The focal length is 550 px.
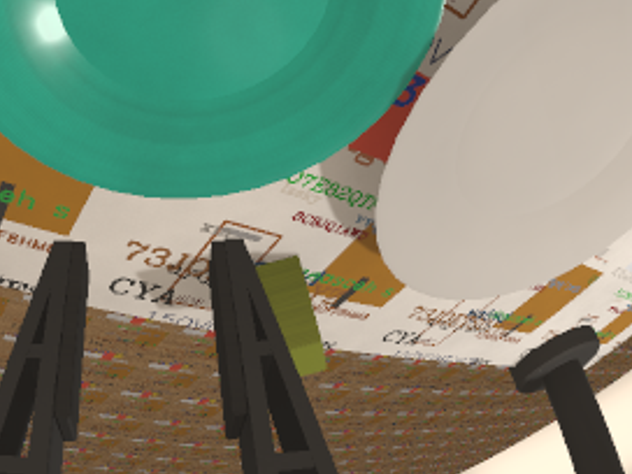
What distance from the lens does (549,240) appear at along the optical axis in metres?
0.296

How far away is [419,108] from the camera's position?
0.177m

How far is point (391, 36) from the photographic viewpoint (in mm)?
164

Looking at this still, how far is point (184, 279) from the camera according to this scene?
0.835ft

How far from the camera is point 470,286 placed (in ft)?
0.949
